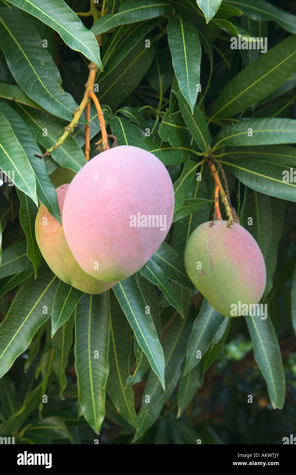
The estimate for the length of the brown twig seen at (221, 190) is 7.0 centimetres.
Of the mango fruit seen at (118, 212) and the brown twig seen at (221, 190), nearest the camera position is the mango fruit.
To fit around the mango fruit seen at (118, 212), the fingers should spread 10.1 centimetres.
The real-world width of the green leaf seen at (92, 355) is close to 3.2 centimetres.
